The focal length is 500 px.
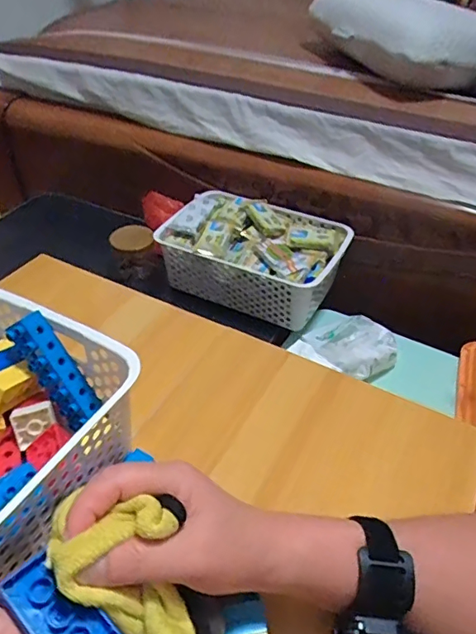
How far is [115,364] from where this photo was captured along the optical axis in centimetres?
41.2

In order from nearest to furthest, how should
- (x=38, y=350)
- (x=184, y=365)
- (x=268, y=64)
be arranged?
(x=38, y=350) < (x=184, y=365) < (x=268, y=64)

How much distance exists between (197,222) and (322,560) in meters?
0.672

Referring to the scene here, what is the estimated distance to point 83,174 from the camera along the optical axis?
1.187 meters

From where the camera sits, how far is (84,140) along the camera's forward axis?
113.6 cm

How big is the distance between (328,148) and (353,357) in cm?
39.6

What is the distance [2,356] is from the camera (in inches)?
17.48

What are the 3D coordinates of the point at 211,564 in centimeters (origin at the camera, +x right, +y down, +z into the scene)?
(-1.5, 13.7, 27.8)

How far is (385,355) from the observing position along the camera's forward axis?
2.626 feet

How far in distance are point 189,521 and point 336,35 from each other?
3.571 feet

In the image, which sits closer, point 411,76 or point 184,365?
point 184,365

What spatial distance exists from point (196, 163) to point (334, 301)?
1.351 feet

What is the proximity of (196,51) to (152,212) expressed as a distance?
16.82 inches

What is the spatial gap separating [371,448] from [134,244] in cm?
58.3

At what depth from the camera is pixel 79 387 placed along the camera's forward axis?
0.436 metres

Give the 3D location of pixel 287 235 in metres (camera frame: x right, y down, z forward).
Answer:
(0.087, -0.146, 0.894)

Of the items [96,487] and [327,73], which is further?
[327,73]

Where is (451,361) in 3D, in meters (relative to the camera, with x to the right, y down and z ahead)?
(0.372, 0.078, 0.875)

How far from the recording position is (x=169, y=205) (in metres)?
1.052

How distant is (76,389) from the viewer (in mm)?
434

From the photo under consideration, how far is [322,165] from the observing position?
93.7 cm

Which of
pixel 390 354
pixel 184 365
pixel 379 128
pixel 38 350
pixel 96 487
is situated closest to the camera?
pixel 96 487

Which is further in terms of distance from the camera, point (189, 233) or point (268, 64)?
point (268, 64)
